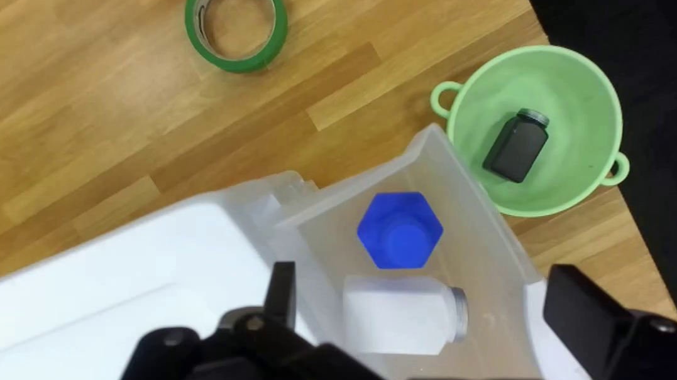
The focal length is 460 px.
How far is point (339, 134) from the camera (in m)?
0.495
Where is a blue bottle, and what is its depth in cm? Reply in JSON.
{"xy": [400, 231], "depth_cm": 21.6}
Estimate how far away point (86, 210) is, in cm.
52.2
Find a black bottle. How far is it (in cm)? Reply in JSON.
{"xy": [516, 148], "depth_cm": 44.7}
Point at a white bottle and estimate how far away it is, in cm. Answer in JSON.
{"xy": [396, 316], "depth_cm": 24.4}
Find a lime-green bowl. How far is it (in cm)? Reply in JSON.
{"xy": [591, 120], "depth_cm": 45.4}
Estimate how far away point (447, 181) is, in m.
0.232
